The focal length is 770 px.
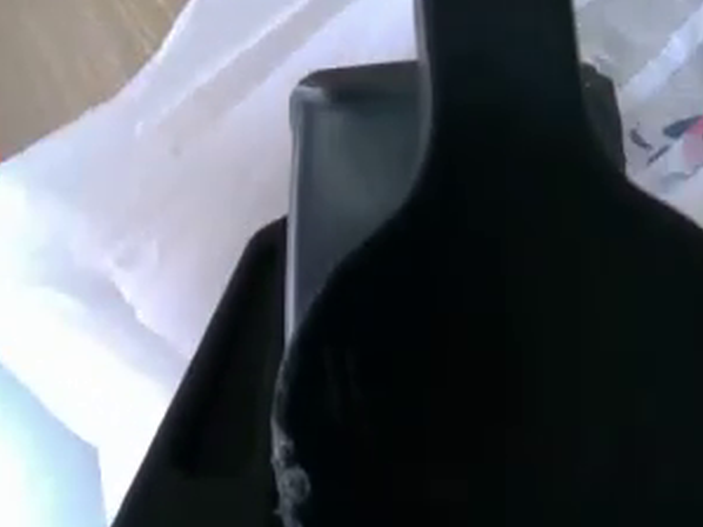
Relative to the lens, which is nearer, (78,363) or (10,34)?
(78,363)

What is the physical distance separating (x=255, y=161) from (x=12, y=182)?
80 mm

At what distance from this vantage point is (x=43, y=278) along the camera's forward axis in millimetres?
230

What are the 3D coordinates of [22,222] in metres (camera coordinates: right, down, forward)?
(-0.102, -0.013, 0.239)

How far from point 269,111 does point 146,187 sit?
2.05 inches

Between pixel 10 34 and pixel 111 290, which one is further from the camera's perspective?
pixel 10 34

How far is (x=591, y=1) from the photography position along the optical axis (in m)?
0.280

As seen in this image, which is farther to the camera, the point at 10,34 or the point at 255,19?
the point at 10,34

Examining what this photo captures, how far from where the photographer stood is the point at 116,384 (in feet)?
0.677

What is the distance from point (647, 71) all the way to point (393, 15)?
0.303 ft

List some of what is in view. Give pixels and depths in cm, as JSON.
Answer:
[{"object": "shopping bag", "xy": [156, 203], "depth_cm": 26.2}]

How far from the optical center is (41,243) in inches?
9.33

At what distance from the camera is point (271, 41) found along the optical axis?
0.287 m

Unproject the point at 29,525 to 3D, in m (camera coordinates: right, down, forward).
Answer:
(-0.561, 0.457, 1.322)

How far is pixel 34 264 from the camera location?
23.2 centimetres

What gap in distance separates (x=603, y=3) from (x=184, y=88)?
6.00 inches

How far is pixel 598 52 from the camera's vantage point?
27.5cm

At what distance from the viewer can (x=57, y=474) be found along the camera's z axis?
1335mm
